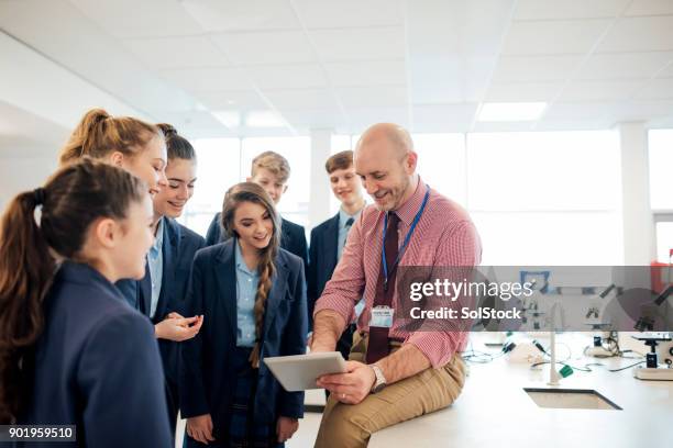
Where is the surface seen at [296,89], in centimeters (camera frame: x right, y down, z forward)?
(-41, -136, 529)

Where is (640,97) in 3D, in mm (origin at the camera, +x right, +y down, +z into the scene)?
(3220, -1345, 5531)

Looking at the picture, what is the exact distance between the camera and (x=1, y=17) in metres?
3.89

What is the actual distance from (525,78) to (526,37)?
0.95 m

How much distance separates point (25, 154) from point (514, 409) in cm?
627

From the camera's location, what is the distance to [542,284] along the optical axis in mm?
3555

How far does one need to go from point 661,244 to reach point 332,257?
18.6 feet

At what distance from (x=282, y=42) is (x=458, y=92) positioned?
231 cm

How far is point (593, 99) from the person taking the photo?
5590mm

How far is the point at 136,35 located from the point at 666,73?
4665 millimetres

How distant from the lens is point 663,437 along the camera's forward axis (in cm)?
150

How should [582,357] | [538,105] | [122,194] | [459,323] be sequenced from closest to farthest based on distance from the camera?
1. [122,194]
2. [459,323]
3. [582,357]
4. [538,105]

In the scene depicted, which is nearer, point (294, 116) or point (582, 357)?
point (582, 357)

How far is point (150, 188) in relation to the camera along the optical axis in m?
1.61

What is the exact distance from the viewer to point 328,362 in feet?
4.41

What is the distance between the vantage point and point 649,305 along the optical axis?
289 cm

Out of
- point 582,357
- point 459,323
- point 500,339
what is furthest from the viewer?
point 500,339

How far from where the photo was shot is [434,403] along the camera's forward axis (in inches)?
62.2

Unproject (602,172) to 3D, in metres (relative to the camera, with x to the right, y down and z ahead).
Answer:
(3.59, -0.69, 7.07)

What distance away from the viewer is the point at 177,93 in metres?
5.65

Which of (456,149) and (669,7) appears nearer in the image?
(669,7)

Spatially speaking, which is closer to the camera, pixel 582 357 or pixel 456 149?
pixel 582 357

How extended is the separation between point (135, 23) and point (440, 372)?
3457 mm
